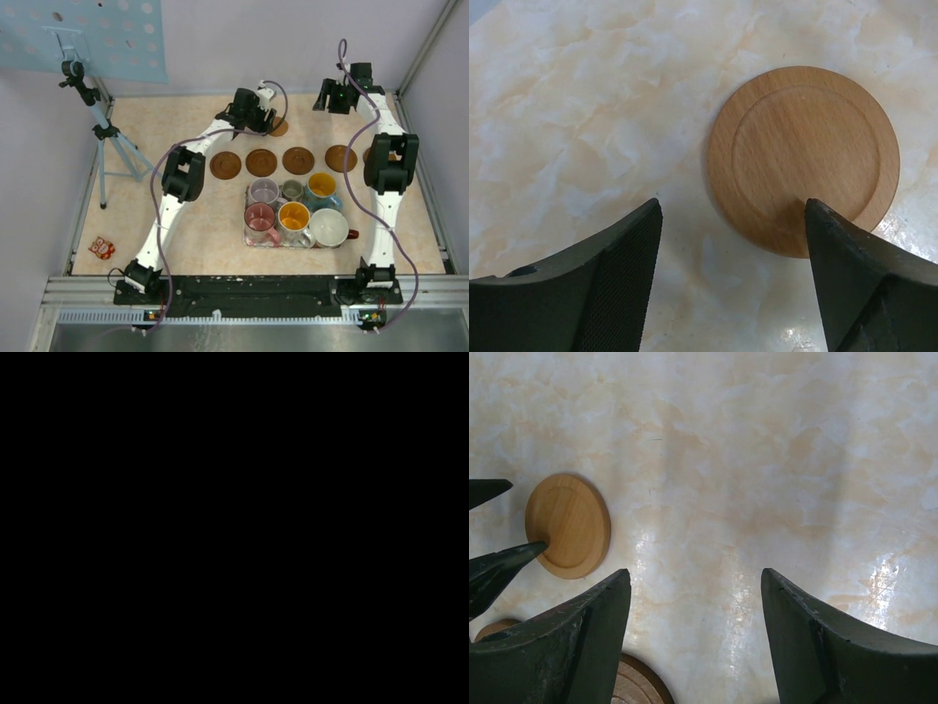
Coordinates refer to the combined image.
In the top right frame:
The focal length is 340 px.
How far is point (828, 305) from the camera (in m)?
0.114
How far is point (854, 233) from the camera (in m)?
0.103
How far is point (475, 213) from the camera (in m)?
0.156
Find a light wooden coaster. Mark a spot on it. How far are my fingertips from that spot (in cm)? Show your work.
Where the fingertips would meet: at (733, 208), depth ≈ 14.9 cm
Light wooden coaster: at (802, 159), depth ≈ 15.8 cm
Forward = object depth - fingertip depth = 15.8 - 14.9 = 0.9 cm
Right of the fingertips ≈ 3.3 cm
Down from the fingertips ≈ -2.1 cm
Straight-line distance = √(forward² + right² + down²) = √(0.9² + 3.3² + (-2.1)²) = 4.0 cm
